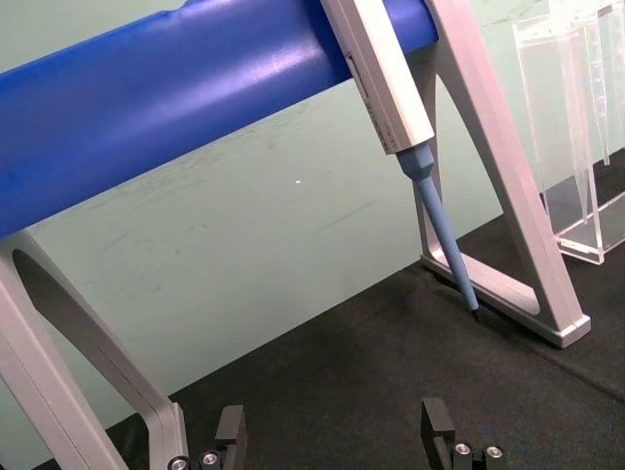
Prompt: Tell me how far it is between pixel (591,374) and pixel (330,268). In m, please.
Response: 0.544

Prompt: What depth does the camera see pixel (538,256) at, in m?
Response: 0.285

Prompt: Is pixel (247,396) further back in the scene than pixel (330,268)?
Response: Nope

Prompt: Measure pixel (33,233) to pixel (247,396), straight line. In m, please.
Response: 0.422

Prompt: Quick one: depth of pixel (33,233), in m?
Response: 0.612

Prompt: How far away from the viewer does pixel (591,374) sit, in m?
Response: 0.275

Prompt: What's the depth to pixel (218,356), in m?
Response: 0.785

